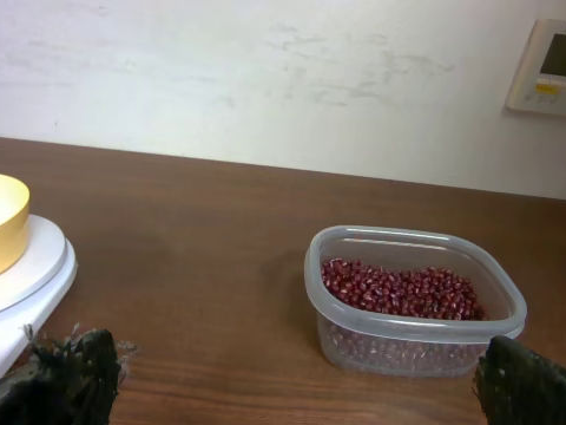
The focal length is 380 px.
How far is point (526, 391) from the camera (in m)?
0.077
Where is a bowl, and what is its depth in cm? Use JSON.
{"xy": [379, 342], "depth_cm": 26.7}
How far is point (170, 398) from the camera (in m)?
0.260
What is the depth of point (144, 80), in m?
0.555
